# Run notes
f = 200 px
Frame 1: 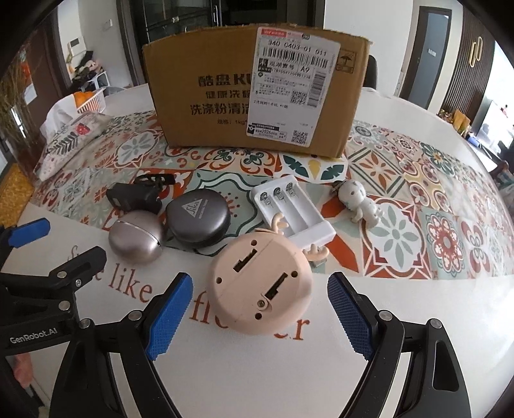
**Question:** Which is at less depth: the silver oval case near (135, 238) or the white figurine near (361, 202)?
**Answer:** The silver oval case, by the look of it.

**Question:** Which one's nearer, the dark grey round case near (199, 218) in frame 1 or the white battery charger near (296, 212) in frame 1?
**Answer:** The nearer one is the dark grey round case.

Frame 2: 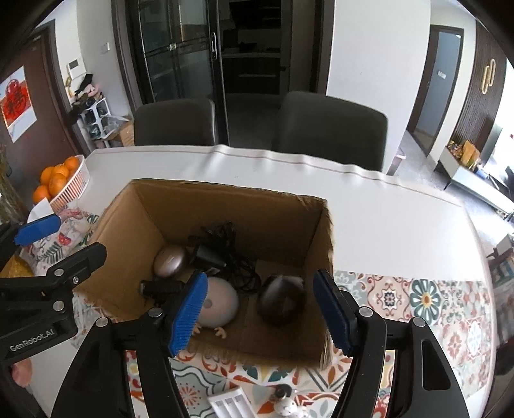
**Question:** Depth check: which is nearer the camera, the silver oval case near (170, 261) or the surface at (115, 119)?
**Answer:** The silver oval case near (170, 261) is closer to the camera.

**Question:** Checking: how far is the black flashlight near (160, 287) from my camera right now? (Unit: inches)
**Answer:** Approximately 9.4 in.

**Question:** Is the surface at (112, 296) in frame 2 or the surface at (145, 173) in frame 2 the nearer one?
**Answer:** It's the surface at (112, 296) in frame 2.

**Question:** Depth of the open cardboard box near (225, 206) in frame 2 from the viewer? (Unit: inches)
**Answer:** I'd estimate 8.4 in.

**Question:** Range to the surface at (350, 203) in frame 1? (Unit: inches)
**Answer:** About 6.8 in from the camera.

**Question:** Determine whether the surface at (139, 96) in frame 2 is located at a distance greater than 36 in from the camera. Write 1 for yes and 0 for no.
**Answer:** 1

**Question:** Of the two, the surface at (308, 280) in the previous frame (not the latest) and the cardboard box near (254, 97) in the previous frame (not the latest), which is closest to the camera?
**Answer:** That would be the surface at (308, 280) in the previous frame (not the latest).

